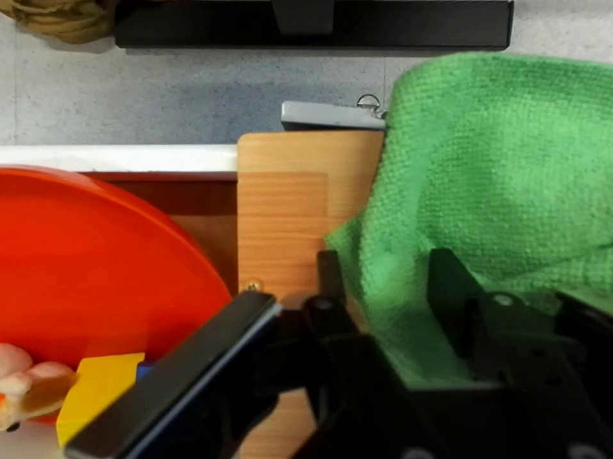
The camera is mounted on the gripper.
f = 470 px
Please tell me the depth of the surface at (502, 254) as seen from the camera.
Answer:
163 mm, roughly.
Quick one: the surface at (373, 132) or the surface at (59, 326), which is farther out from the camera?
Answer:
The farther one is the surface at (59, 326).
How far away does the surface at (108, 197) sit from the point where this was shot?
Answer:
Roughly 202 mm from the viewpoint.
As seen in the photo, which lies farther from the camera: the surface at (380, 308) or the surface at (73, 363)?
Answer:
It would be the surface at (73, 363).
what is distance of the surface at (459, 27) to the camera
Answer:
The depth is 729 mm.
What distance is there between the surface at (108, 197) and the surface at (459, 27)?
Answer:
688 mm or so.
